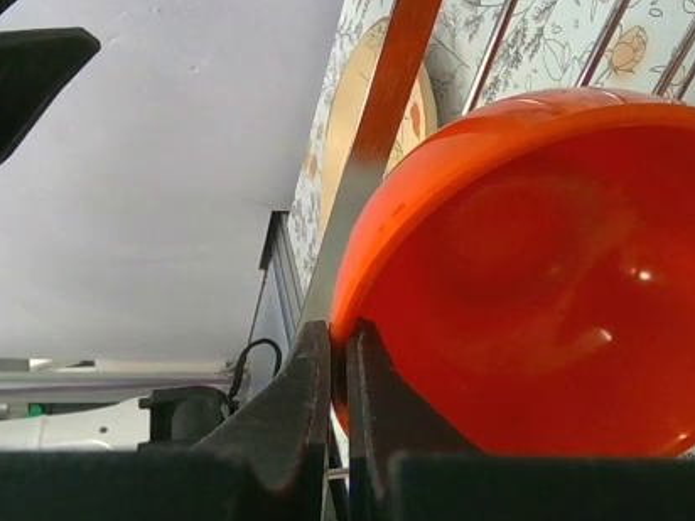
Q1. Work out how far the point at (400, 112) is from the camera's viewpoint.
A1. 7.9 in

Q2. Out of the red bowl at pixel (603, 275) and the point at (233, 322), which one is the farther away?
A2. The point at (233, 322)

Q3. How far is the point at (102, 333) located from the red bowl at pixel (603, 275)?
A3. 32.2 in

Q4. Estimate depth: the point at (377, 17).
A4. 21.0 in

